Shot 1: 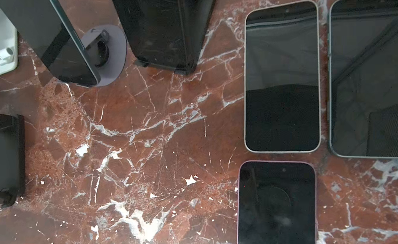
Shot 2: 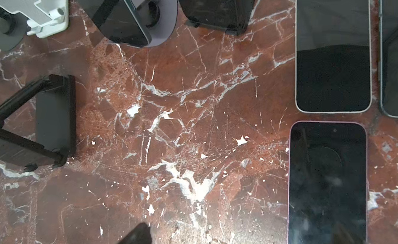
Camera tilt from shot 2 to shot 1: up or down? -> Up.
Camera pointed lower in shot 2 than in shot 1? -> Yes.
